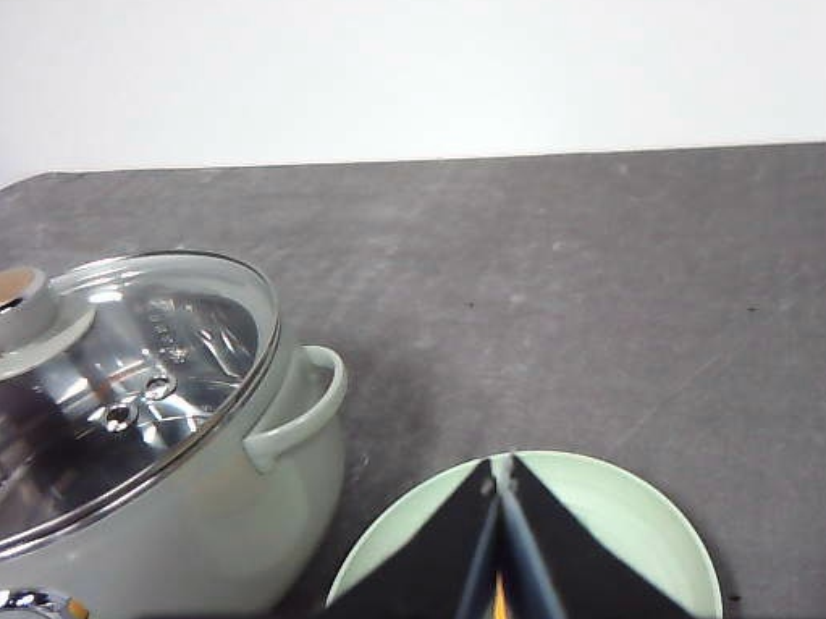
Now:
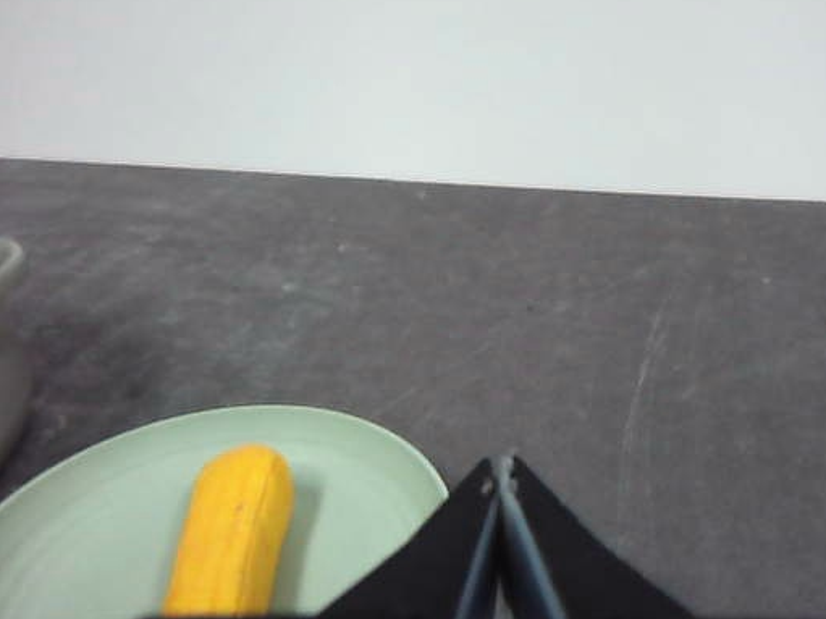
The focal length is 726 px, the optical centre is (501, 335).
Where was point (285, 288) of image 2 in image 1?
[514, 300]
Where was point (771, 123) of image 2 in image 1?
out of view
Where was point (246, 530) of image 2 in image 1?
hidden
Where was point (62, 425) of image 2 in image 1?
[366, 462]
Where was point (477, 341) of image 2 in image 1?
[703, 354]
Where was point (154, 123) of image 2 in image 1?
[369, 123]
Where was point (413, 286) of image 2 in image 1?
[631, 290]
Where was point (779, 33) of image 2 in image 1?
out of view
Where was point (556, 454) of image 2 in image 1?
[798, 488]
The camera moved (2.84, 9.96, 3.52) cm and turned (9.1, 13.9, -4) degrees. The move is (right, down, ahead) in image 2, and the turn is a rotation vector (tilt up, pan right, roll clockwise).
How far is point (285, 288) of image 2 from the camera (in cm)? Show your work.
In image 1: (514, 300)
Lens distortion: small
Without the rotation = (514, 300) rotated by (-9.1, -13.9, 4) degrees = (333, 411)
Parallax in y = 411 - 288 = 123 px
Pixels from centre = 411 - 335 = 76 px
Depth = (focal length * move down - pixels from centre * move ahead) / parallax = (726 * 9.96 - 76 * 3.52) / 123 = (7230.96 - 267.52) / 123 = 6963.44 / 123 = 56.6 cm
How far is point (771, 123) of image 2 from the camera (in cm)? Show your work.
In image 1: out of view, so can't triangulate
Depth: about 73.3 cm
